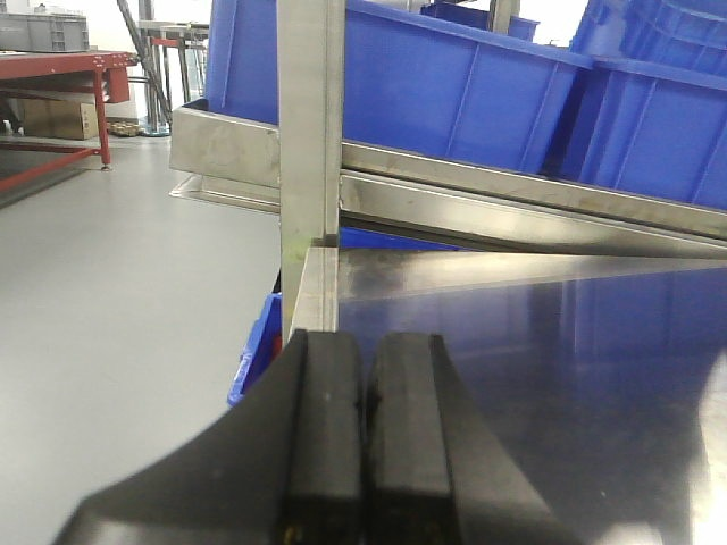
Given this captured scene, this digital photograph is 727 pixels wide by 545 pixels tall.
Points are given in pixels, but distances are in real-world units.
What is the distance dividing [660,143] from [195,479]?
0.702 metres

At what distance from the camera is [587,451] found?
31.0cm

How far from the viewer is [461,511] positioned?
0.216ft

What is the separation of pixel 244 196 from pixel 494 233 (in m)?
0.285

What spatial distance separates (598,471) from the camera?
0.295 metres

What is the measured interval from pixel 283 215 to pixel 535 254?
267 millimetres

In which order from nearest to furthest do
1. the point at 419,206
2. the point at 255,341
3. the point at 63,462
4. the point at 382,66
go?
the point at 419,206 → the point at 382,66 → the point at 255,341 → the point at 63,462

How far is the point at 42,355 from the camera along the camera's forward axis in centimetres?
162.3

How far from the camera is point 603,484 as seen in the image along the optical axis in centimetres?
28.7

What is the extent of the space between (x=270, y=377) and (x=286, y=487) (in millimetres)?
30

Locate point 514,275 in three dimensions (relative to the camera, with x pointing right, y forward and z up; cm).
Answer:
(15.8, 53.9, -2.7)

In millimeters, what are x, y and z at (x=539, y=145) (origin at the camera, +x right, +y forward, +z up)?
(235, 701, 126)

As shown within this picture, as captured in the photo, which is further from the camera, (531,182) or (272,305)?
(272,305)

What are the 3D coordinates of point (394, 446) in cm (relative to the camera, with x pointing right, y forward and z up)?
(0.6, 8.1, -2.9)

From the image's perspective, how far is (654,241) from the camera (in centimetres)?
61.9

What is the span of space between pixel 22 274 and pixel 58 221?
2.075 feet

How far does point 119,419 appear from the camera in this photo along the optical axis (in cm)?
138.1

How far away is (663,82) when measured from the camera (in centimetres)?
61.4

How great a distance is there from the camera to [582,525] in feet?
0.863

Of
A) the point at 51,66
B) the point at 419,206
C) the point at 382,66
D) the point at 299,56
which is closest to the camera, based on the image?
the point at 299,56

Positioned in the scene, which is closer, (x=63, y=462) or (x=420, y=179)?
(x=420, y=179)

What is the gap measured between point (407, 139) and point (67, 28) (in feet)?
11.846

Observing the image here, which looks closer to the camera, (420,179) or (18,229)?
(420,179)
